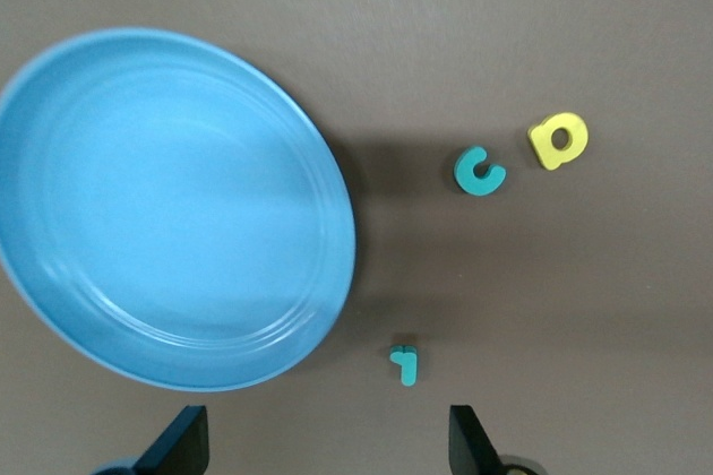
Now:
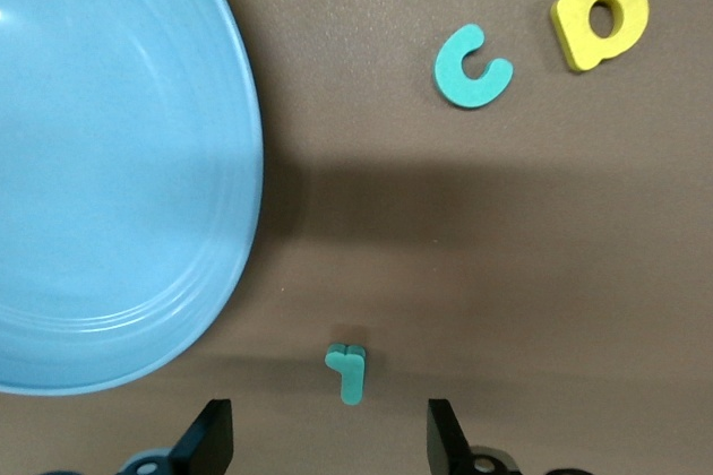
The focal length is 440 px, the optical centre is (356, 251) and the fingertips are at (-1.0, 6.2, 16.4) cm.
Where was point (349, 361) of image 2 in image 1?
[406, 357]
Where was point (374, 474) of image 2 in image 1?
[425, 434]
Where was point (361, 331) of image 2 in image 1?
[413, 337]
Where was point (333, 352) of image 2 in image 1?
[395, 351]
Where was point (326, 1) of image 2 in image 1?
[382, 130]
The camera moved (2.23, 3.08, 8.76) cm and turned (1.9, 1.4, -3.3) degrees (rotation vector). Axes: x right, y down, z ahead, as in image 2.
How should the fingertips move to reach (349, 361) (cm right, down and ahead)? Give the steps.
In image 1: (406, 357)
Lens distortion: small
With the camera's turn undone = (406, 357) rotated by (-1.9, -1.4, 3.3) degrees = (389, 375)
Parallax in x = 389 - 349 = 40 px
Pixels from centre = 389 - 356 = 33 px
Depth = (focal length * move right - pixels from centre * move ahead) / parallax = (440 * 2.23 - 33 * 8.76) / 40 = (981.2 - 289.08) / 40 = 692.12 / 40 = 17.3 cm
Right of the camera = (x - centre x) * depth / focal length = (349 - 356) * 17.3 / 440 = -0.3 cm
Down from the camera = (y - centre y) * depth / focal length = (361 - 251) * 17.3 / 440 = 4.3 cm
From the fingertips = (right, down, depth) - fingertips = (-0.3, 4.3, 17.3) - (-1.0, 6.2, 16.4) = (0.7, -1.9, 0.9) cm
Between the fingers? maybe
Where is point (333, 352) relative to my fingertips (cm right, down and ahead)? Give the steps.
In image 1: (395, 351)
Lens distortion: small
With the camera's turn undone = (395, 351) rotated by (-1.9, -1.4, 3.3) degrees = (378, 368)
Parallax in x = 378 - 333 = 45 px
Pixels from centre = 378 - 356 = 22 px
Depth = (focal length * move right - pixels from centre * move ahead) / parallax = (440 * 2.23 - 22 * 8.76) / 45 = (981.2 - 192.72) / 45 = 788.48 / 45 = 17.5 cm
Right of the camera = (x - centre x) * depth / focal length = (333 - 356) * 17.5 / 440 = -0.9 cm
Down from the camera = (y - centre y) * depth / focal length = (352 - 251) * 17.5 / 440 = 4.0 cm
From the fingertips = (right, down, depth) - fingertips = (-0.9, 4.0, 17.5) - (-1.0, 6.2, 16.4) = (0.1, -2.2, 1.1) cm
Between the fingers? no
